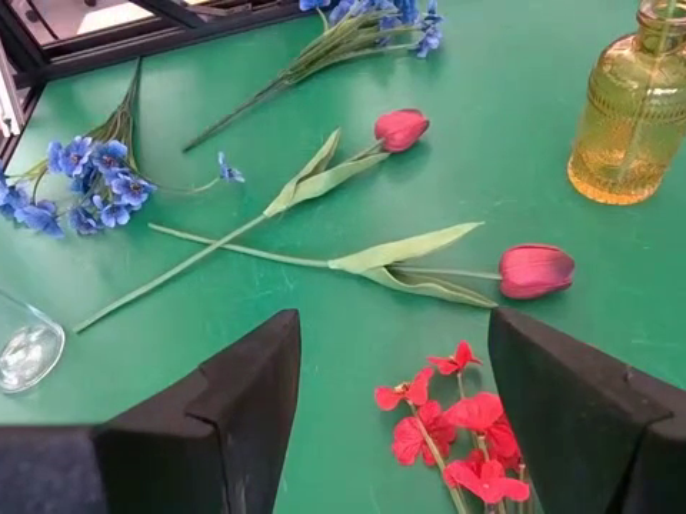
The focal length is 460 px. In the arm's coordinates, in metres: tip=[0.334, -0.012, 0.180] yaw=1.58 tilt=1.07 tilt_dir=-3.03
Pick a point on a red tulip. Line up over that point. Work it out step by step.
Red tulip: at (535, 266)
Going straight down, the gripper lands at: (423, 508)
Error right in the image ~ 0.083 m
Error up in the image ~ 0.123 m
Image right, in the arm's axes = (cos(yaw), sin(yaw)) = (cos(1.58), sin(1.58)) = (-0.009, 1.000)
Image up, in the arm's axes = (-sin(yaw), cos(yaw)) = (-1.000, -0.009)
Move = error right * image right + error up * image up = 0.083 * (-0.009, 1.000) + 0.123 * (-1.000, -0.009) = (-0.124, 0.082) m
New position = tip + move = (0.334, -0.012) + (-0.124, 0.082) = (0.210, 0.070) m
Distance to move = sqrt((-0.124)**2 + 0.082**2) = 0.149 m
Already lined up (within 0.02 m)? 0.149 >= 0.02, so no
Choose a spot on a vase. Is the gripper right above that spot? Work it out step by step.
Vase: at (652, 73)
Going straight down, the gripper lands at: (423, 508)
Error right in the image ~ 0.159 m
Error up in the image ~ 0.198 m
Image right, in the arm's axes = (cos(yaw), sin(yaw)) = (cos(1.58), sin(1.58)) = (-0.009, 1.000)
Image up, in the arm's axes = (-sin(yaw), cos(yaw)) = (-1.000, -0.009)
Move = error right * image right + error up * image up = 0.159 * (-0.009, 1.000) + 0.198 * (-1.000, -0.009) = (-0.199, 0.157) m
New position = tip + move = (0.334, -0.012) + (-0.199, 0.157) = (0.135, 0.145) m
Distance to move = sqrt((-0.199)**2 + 0.157**2) = 0.253 m
Lined up (within 0.02 m)? 0.253 >= 0.02, so no
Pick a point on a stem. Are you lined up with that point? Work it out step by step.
Stem: at (252, 223)
Going straight down, the gripper lands at: (423, 508)
Error right in the image ~ -0.115 m
Error up in the image ~ 0.210 m
Image right, in the arm's axes = (cos(yaw), sin(yaw)) = (cos(1.58), sin(1.58)) = (-0.009, 1.000)
Image up, in the arm's axes = (-sin(yaw), cos(yaw)) = (-1.000, -0.009)
Move = error right * image right + error up * image up = -0.115 * (-0.009, 1.000) + 0.210 * (-1.000, -0.009) = (-0.209, -0.117) m
New position = tip + move = (0.334, -0.012) + (-0.209, -0.117) = (0.125, -0.129) m
Distance to move = sqrt((-0.209)**2 + (-0.117)**2) = 0.240 m
Lined up (within 0.02 m)? 0.240 >= 0.02, so no
